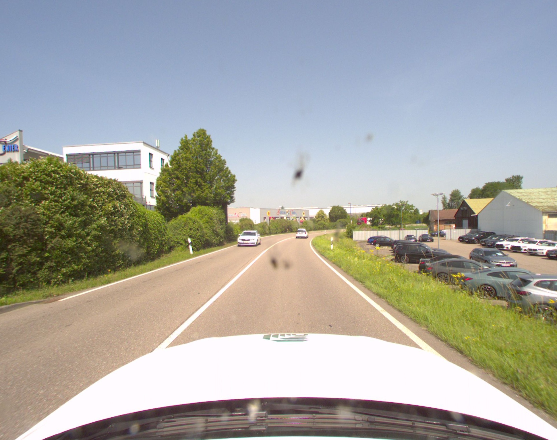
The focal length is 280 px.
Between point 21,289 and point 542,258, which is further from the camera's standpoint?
point 542,258

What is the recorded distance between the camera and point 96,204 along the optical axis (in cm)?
920

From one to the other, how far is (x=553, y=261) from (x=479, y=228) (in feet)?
104

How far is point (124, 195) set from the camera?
36.5 feet

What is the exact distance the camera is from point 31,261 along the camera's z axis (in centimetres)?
687

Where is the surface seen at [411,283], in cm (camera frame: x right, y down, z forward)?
(313, 149, 649)

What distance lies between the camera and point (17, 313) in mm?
5328

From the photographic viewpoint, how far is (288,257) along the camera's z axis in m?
15.7

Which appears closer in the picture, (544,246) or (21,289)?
(21,289)

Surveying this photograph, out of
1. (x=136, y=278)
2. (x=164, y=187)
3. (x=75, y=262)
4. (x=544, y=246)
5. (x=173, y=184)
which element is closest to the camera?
(x=75, y=262)

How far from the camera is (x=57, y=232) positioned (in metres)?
7.62

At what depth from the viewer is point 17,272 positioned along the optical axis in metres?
6.73

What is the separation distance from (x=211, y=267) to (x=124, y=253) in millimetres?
3339

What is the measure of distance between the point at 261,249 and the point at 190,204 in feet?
27.9

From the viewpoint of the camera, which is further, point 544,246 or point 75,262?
point 544,246

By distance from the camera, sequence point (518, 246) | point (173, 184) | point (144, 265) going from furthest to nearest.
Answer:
point (518, 246), point (173, 184), point (144, 265)

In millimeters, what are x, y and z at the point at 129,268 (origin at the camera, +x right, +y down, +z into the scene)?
(-5797, 1872, 10810)

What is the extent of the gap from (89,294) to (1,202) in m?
3.02

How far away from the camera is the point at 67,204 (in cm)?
786

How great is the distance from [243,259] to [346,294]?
883 cm

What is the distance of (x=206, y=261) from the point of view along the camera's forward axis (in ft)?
46.3

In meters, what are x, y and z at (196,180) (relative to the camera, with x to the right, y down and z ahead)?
(-7.40, -3.45, 25.25)

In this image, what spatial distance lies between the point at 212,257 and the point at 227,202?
12.0m
